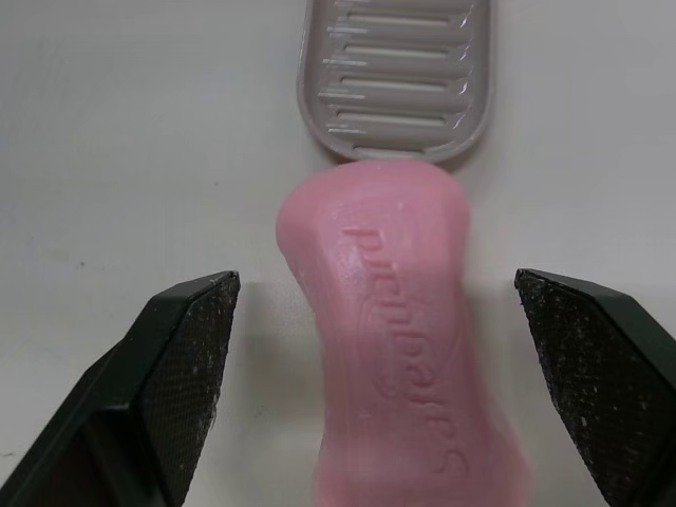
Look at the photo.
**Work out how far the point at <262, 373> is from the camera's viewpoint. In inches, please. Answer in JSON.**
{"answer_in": 4.1}

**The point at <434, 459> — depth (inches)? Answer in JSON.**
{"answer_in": 3.0}

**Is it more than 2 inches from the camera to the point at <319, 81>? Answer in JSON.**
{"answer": true}

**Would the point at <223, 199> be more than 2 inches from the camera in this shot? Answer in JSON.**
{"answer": true}

